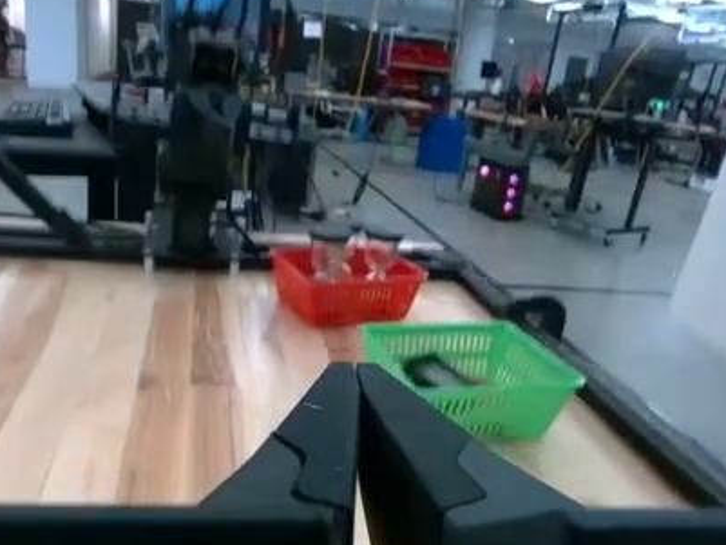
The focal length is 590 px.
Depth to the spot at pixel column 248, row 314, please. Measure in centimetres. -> 63.8cm, roughly.
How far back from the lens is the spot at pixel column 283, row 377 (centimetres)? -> It's 52.4cm away.
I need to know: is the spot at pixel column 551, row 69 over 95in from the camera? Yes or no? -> yes
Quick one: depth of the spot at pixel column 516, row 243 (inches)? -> Its depth is about 180.0in.
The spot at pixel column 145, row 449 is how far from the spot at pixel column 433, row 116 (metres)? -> Somewhere around 4.828m.
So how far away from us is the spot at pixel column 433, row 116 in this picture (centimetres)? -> Looks like 496.1cm.
